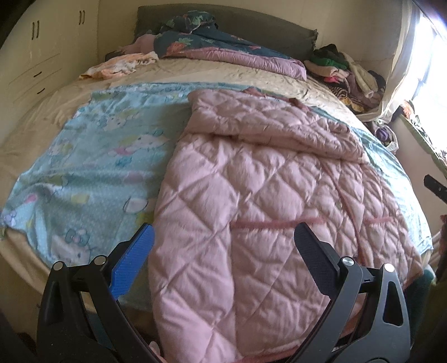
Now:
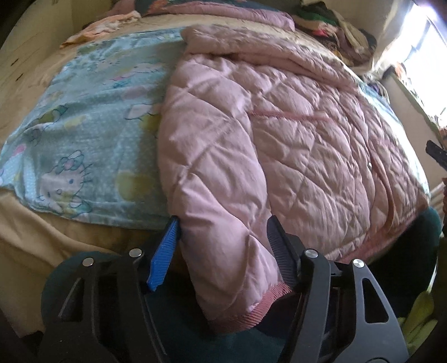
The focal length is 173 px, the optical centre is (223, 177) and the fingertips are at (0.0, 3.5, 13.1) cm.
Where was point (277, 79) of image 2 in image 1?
[272, 170]
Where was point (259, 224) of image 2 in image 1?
[222, 323]
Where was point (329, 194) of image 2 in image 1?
[295, 301]
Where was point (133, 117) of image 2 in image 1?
[130, 212]
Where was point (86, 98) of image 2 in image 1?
[91, 175]
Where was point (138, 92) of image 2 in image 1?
[137, 179]
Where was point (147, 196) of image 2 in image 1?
[138, 287]
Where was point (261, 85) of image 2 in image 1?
[252, 184]
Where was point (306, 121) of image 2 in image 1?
[289, 228]
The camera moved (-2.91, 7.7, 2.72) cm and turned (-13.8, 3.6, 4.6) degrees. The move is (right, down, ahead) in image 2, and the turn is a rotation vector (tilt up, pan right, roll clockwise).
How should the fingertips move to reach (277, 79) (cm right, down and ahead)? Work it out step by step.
Match in image 1: (272, 170)
Lens distortion: too large to triangulate
Depth ≈ 23.8 cm
Right of the camera ≈ 8.8 cm
Down from the camera ≈ -15.9 cm
Offset = (right, down, depth) - fingertips = (8.8, -15.9, 23.8) - (0.0, 3.5, 13.1) = (8.8, -19.4, 10.7) cm
Between the fingers? no
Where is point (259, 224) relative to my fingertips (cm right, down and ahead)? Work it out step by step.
Match in image 1: (222, 323)
Lens distortion: too large to triangulate
Depth ≈ 13.3 cm
Right of the camera ≈ 2.9 cm
Down from the camera ≈ 3.8 cm
Offset = (right, down, depth) - fingertips = (2.9, 3.8, 13.3) - (0.0, 3.5, 13.1) = (2.9, 0.3, 0.2) cm
Between the fingers? maybe
